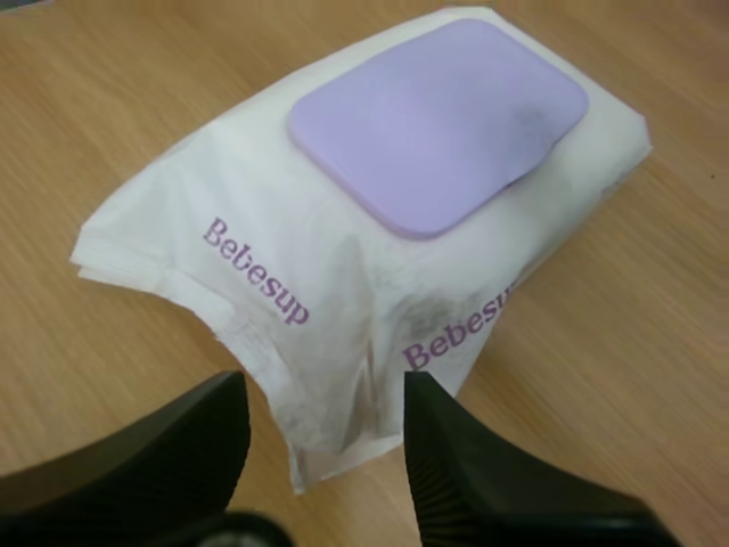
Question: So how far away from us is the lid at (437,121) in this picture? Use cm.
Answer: 14.9

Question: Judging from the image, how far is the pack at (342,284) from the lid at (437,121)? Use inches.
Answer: 2.6

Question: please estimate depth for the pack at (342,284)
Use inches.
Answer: 5.0

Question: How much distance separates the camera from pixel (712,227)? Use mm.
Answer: 267

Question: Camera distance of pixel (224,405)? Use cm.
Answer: 9.2

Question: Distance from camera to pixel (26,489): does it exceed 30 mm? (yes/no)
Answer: Yes.

